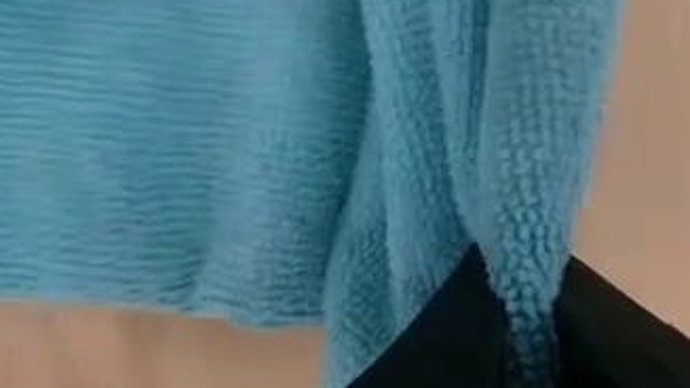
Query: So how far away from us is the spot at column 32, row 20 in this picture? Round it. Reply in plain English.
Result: The depth of the spot at column 32, row 20 is 0.13 meters.
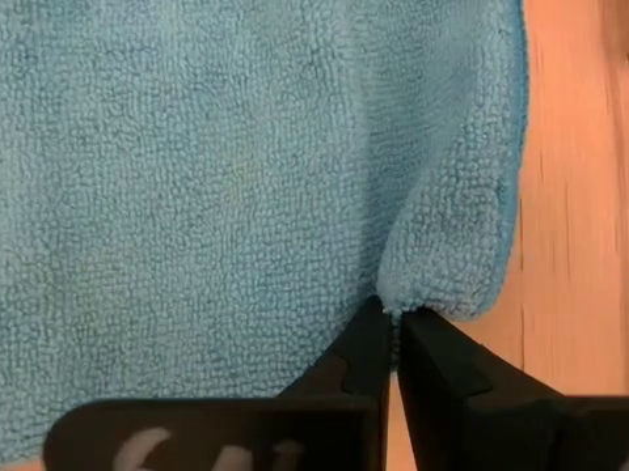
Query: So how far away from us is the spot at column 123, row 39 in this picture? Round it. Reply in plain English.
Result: The depth of the spot at column 123, row 39 is 0.12 meters.
